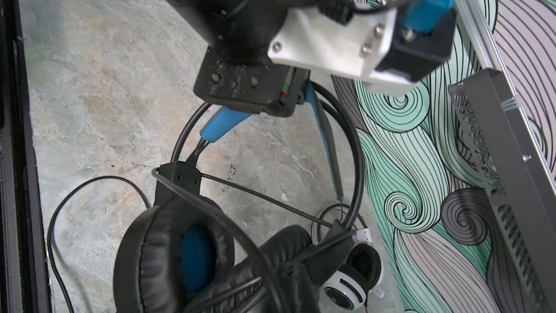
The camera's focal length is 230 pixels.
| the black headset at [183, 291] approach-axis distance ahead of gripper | 0.03 m |
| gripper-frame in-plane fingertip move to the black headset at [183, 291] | Left by 0.07 m, then down by 0.06 m |
